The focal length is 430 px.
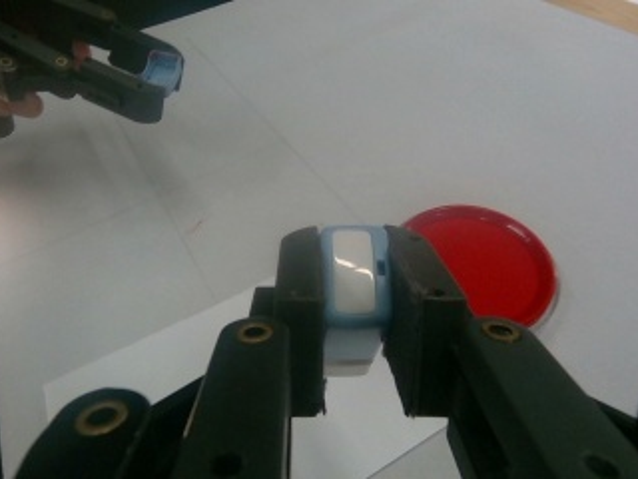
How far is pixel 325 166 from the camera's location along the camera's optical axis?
280 mm

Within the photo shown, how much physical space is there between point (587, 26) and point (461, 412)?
1.364 feet

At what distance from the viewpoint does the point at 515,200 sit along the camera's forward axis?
0.249 meters

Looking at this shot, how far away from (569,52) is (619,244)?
0.642 ft

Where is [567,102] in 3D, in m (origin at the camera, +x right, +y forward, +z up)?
(0.173, 0.303, 0.095)

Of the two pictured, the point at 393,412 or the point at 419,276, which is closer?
the point at 419,276

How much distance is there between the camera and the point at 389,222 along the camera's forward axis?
245mm

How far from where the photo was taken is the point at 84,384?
19.7cm

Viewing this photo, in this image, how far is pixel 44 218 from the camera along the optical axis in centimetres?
27.0

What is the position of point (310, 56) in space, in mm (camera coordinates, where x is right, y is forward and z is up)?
(-8, 370, 156)

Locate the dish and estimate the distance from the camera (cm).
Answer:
[489,260], 20.9 cm

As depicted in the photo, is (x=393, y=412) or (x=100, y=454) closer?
(x=100, y=454)

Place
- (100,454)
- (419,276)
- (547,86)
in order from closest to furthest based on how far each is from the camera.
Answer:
1. (100,454)
2. (419,276)
3. (547,86)

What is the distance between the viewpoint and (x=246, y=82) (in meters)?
0.351

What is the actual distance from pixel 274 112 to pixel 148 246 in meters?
0.140

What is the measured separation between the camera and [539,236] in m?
0.232

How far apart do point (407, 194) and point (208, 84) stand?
19.9 centimetres

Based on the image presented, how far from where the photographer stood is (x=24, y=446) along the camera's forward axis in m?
0.182
